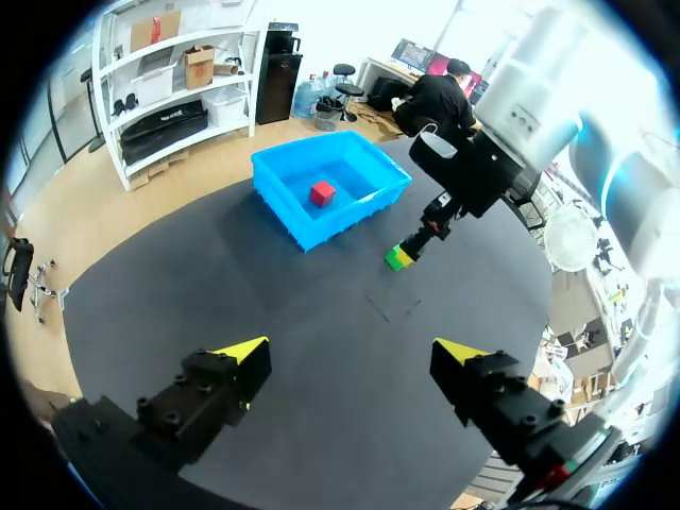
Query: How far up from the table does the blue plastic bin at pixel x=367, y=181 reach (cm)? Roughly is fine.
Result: approximately 7 cm
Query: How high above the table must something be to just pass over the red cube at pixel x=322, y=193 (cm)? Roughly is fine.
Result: approximately 4 cm
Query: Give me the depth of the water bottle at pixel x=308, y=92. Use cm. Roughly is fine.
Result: approximately 160 cm
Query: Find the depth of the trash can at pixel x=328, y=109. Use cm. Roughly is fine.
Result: approximately 162 cm
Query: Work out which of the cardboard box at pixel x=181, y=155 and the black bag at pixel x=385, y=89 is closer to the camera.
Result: the cardboard box
